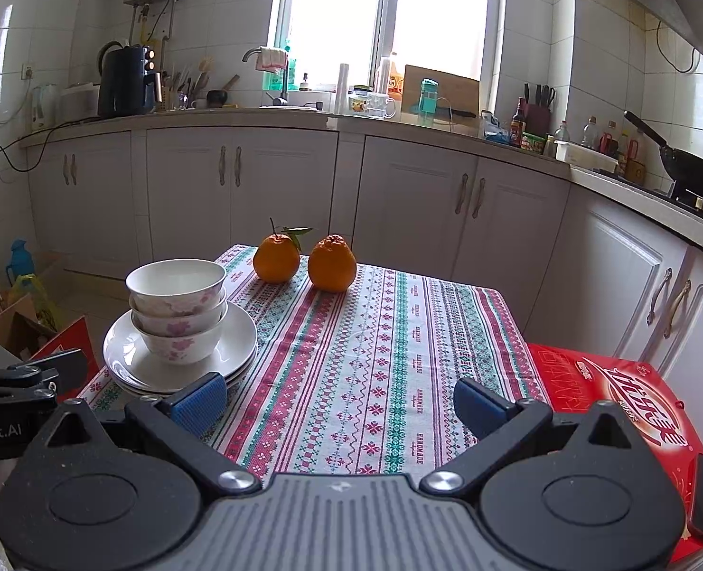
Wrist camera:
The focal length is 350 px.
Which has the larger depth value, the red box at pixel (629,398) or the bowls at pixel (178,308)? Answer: The red box is the farther one.
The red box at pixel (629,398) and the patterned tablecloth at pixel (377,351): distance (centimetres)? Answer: 43.0 cm
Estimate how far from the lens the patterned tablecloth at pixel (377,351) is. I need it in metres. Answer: Maybe 0.463 m.
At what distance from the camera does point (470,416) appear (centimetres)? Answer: Approximately 12.0 cm.
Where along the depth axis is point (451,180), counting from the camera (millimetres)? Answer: The depth is 1111 mm.
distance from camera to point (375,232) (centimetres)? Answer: Looks like 122.1 cm.
